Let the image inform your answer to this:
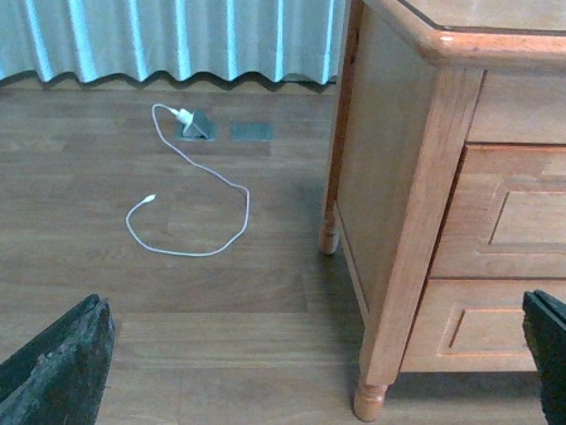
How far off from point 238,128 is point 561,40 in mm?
1168

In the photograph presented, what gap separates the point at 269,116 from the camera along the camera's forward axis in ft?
5.133

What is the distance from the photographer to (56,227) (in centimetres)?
101.4

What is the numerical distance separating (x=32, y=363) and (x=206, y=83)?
1.810 metres

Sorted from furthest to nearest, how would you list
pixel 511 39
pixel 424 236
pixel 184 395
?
1. pixel 184 395
2. pixel 424 236
3. pixel 511 39

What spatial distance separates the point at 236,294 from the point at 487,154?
543 mm

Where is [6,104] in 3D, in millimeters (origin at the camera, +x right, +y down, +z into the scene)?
(-888, -349, 1573)

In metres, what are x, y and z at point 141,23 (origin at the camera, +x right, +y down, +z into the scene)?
(-0.464, -0.620, 1.629)

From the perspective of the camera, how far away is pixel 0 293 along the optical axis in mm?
849

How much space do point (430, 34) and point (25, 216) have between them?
0.947 meters

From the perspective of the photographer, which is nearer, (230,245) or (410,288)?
(410,288)

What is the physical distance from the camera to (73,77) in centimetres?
174.8

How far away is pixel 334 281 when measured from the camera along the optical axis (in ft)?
3.003

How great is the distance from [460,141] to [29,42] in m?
1.606

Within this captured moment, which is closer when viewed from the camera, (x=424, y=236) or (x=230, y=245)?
(x=424, y=236)

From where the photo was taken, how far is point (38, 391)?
0.244 feet

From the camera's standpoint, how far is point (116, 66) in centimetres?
171.0

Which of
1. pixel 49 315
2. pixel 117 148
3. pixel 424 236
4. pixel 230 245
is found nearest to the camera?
pixel 424 236

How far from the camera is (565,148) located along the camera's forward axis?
1.455ft

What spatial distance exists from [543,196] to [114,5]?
4.946 feet

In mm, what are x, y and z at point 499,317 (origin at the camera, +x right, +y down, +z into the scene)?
(237, 115, 558)

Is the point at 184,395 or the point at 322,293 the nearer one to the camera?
the point at 184,395

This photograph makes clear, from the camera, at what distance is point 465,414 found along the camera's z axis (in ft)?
2.260
